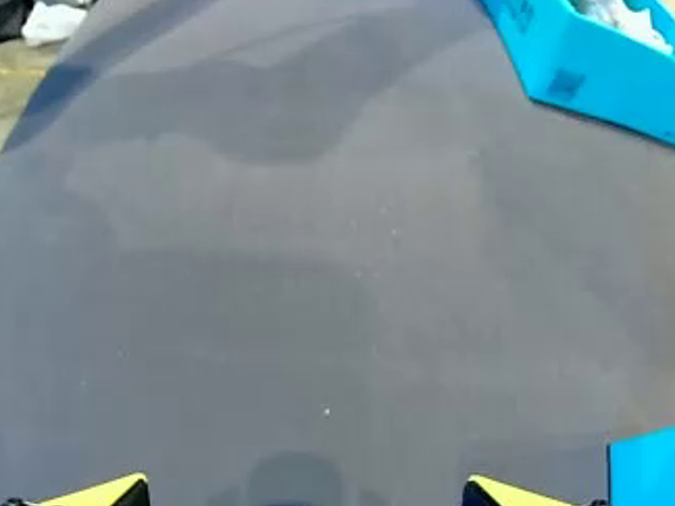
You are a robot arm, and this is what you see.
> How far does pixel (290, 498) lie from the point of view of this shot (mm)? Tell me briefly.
It's about 266 millimetres away.
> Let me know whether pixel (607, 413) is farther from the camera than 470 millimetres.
no
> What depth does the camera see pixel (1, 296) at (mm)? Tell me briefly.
Somewhere near 321 millimetres.
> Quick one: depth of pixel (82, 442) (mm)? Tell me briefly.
I'd say 269 millimetres.
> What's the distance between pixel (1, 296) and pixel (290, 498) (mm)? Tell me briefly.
Close to 319 millimetres.
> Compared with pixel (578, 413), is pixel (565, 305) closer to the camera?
no
